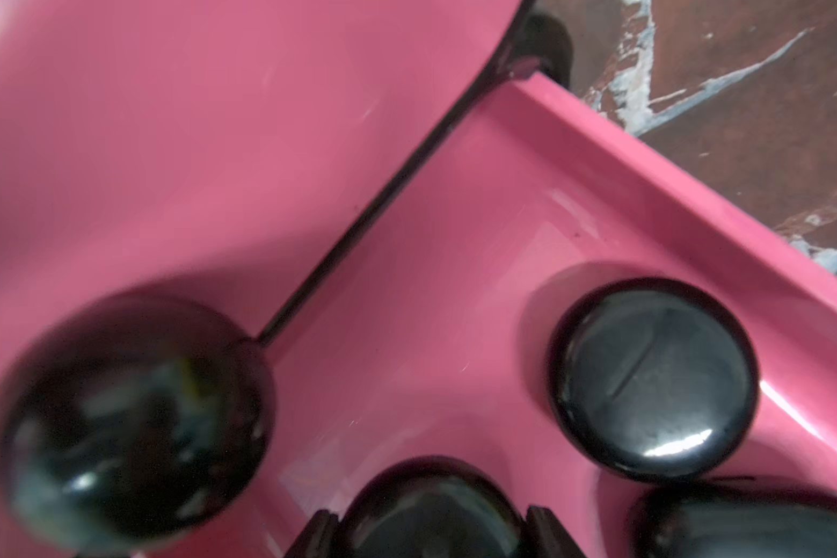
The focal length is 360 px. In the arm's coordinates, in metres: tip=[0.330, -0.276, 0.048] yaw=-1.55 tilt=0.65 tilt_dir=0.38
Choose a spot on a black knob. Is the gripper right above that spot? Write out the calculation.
Black knob: at (652, 354)
Spot straight below the gripper: (431, 522)
Gap right in the image ≈ 0.055 m
Gap up in the image ≈ 0.041 m
Image right, in the arm's axes = (cos(yaw), sin(yaw)) = (cos(-1.55), sin(-1.55)) = (0.021, -1.000)
Image up, in the arm's axes = (-sin(yaw), cos(yaw)) = (1.000, 0.021)
Move = gap right * image right + gap up * image up = 0.055 * (0.021, -1.000) + 0.041 * (1.000, 0.021) = (0.042, -0.054) m
New position = tip + move = (0.330, -0.276) + (0.042, -0.054) = (0.372, -0.330) m
Distance to move = sqrt(0.042^2 + (-0.054)^2) = 0.068 m
Lined up (within 0.02 m)? 0.068 >= 0.02, so no
